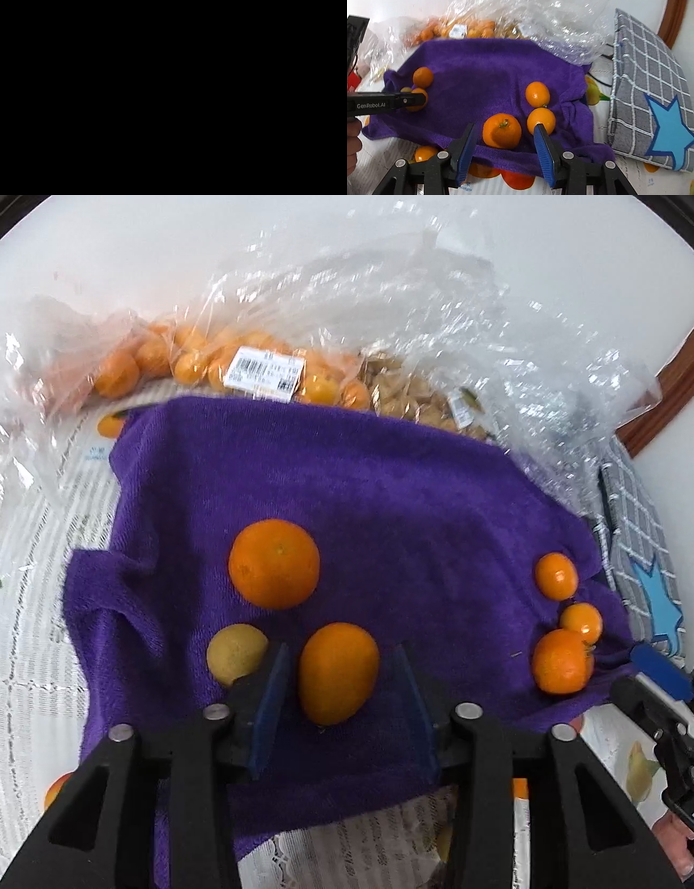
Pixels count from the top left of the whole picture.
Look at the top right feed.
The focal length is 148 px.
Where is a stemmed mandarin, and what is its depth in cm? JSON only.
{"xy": [502, 131], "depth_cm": 14.2}
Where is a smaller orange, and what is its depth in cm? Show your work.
Location: (542, 119)
Edges: (526, 120), (555, 121)
Apparent span = √((555 − 526)² + (121 − 120)²) = 29 px
True span ≈ 3.2 cm
Depth = focal length × true span ÷ apparent span = 148 × 3.2 ÷ 29 = 16.3 cm
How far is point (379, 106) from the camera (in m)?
0.11
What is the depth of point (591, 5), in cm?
18.0
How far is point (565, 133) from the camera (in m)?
0.16
